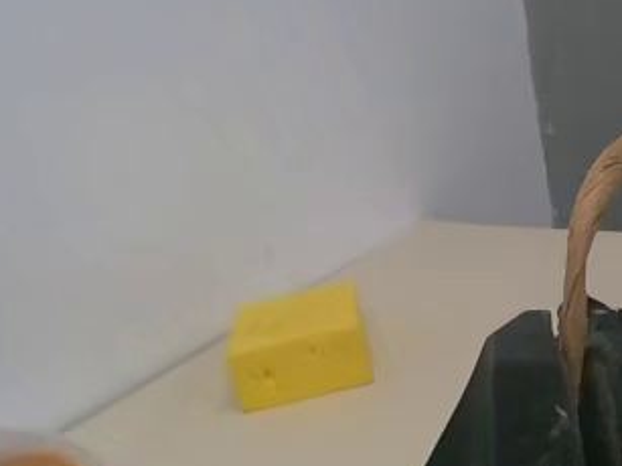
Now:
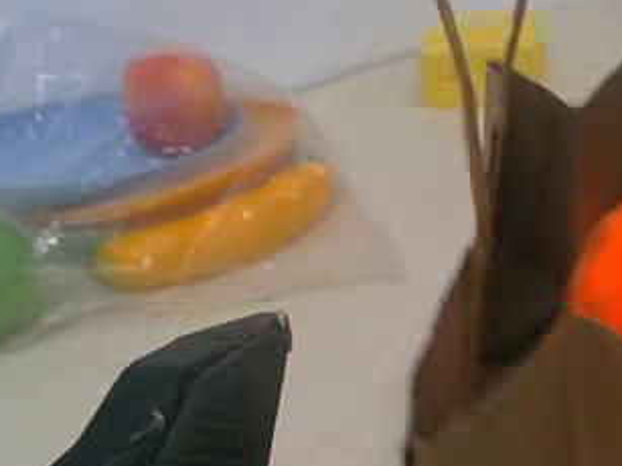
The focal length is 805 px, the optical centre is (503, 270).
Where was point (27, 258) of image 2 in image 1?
out of view
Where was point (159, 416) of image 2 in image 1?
on the gripper
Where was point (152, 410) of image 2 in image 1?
on the gripper
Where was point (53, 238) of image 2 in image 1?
out of view
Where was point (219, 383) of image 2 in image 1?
on the gripper
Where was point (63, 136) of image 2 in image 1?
out of view
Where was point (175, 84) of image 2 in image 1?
out of view
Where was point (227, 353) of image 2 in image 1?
on the gripper
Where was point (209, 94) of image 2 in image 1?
out of view
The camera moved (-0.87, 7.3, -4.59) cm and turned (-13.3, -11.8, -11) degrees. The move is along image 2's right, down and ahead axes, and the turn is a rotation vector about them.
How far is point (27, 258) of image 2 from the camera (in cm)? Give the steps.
Same point in image 1: out of view, so can't triangulate
Estimated depth: about 40.0 cm
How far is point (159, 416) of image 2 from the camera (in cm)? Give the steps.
Same point in image 1: it moves with the camera, so can't triangulate
Estimated depth: about 6.9 cm
